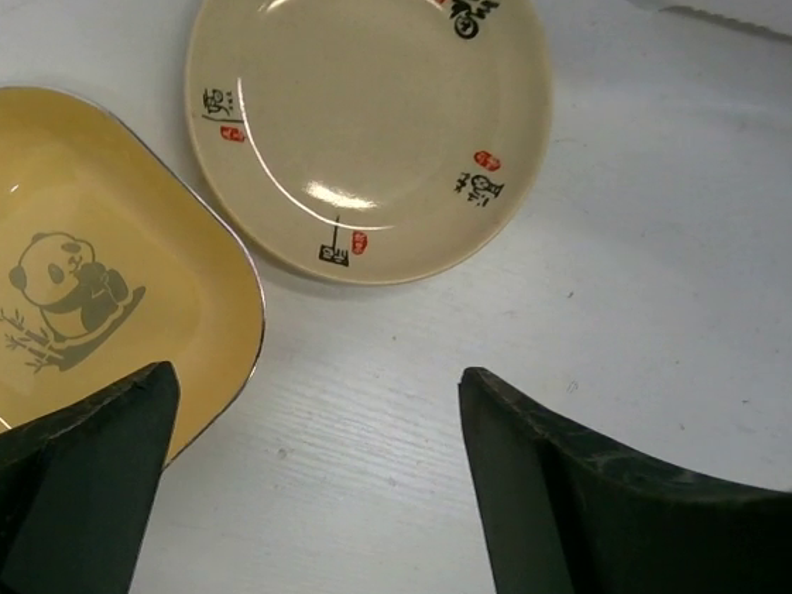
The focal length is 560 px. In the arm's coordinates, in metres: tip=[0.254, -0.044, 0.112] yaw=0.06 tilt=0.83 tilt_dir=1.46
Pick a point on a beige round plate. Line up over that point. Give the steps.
Beige round plate: at (369, 109)
Going straight down, the gripper lands at: (284, 337)
Gap right in the image ~ 0.036 m
Gap up in the image ~ 0.098 m
Image right, in the arm's axes = (cos(yaw), sin(yaw)) = (cos(0.06), sin(0.06)) = (0.998, 0.060)
Image up, in the arm's axes = (-sin(yaw), cos(yaw)) = (-0.060, 0.998)
Move = gap right * image right + gap up * image up = 0.036 * (0.998, 0.060) + 0.098 * (-0.060, 0.998) = (0.030, 0.100) m
New position = tip + move = (0.254, -0.044) + (0.030, 0.100) = (0.284, 0.056) m
Length of the move = sqrt(0.030**2 + 0.100**2) = 0.104 m
Lined up to begin with (within 0.02 m)? 0.104 >= 0.02, so no
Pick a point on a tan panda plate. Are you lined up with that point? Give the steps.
Tan panda plate: at (61, 264)
Going straight down, the gripper lands at: (284, 337)
Gap right in the image ~ -0.091 m
Gap up in the image ~ 0.032 m
Image right, in the arm's axes = (cos(yaw), sin(yaw)) = (cos(0.06), sin(0.06)) = (0.998, 0.060)
Image up, in the arm's axes = (-sin(yaw), cos(yaw)) = (-0.060, 0.998)
Move = gap right * image right + gap up * image up = -0.091 * (0.998, 0.060) + 0.032 * (-0.060, 0.998) = (-0.093, 0.026) m
New position = tip + move = (0.254, -0.044) + (-0.093, 0.026) = (0.161, -0.018) m
Length of the move = sqrt((-0.093)**2 + 0.026**2) = 0.097 m
Lined up (within 0.02 m)? 0.097 >= 0.02, so no
